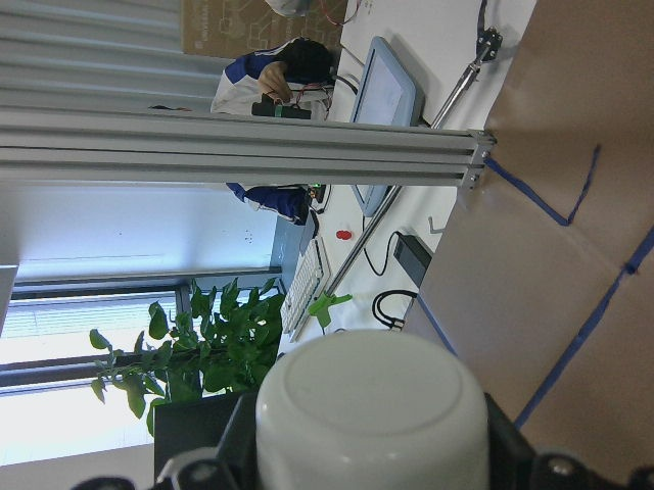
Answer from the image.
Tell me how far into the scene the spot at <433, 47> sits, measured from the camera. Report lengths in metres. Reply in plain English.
The camera is 0.797 metres from the spot at <433, 47>.
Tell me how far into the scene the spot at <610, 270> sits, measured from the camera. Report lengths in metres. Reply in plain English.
The camera is 0.425 metres from the spot at <610, 270>.
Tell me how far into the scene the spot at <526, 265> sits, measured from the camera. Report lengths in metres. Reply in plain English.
The camera is 0.518 metres from the spot at <526, 265>.
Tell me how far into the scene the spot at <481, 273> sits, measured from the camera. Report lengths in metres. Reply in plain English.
The camera is 0.587 metres from the spot at <481, 273>.
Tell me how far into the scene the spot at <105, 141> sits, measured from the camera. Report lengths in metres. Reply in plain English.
The camera is 0.411 metres from the spot at <105, 141>.
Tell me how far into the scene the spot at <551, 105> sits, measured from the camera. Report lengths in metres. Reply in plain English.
The camera is 0.480 metres from the spot at <551, 105>.
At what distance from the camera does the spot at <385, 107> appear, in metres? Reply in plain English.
Estimated at 0.893 metres.
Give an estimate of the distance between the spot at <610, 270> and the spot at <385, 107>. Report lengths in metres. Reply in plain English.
~0.565 metres
